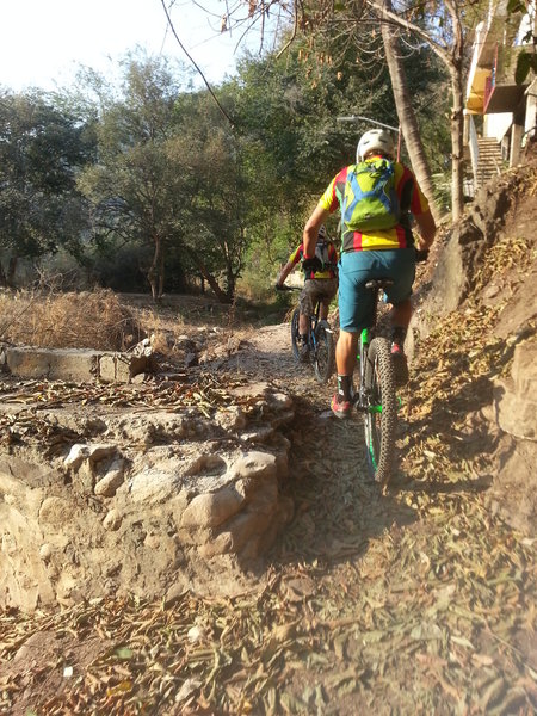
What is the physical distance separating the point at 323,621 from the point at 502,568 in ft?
2.91

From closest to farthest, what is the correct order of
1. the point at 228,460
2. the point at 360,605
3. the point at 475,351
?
the point at 360,605
the point at 228,460
the point at 475,351

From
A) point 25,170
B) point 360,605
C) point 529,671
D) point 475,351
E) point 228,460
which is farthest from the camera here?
point 25,170

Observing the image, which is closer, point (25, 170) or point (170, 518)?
point (170, 518)

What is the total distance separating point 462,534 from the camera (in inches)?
106

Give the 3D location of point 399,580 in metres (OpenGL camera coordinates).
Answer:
(0.64, -1.10, -2.54)

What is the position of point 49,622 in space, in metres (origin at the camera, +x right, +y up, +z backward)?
(-1.23, -1.48, -2.89)

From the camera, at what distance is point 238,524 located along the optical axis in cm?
279

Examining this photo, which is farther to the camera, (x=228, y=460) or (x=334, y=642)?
(x=228, y=460)

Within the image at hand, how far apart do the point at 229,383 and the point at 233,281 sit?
1704cm

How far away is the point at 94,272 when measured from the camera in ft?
68.4

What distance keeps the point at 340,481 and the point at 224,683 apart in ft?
4.62

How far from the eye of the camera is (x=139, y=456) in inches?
121

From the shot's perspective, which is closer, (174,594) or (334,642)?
(334,642)

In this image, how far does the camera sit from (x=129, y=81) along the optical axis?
59.8 ft

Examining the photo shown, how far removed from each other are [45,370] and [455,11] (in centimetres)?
531

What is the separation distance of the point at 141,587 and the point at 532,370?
2.48 metres

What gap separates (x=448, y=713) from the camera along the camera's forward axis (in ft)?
6.35

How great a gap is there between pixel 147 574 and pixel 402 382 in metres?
1.83

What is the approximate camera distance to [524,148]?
20.2 ft

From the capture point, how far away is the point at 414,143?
853cm

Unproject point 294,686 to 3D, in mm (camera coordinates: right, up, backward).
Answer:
(108, -1381, -2164)

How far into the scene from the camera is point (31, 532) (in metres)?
3.30
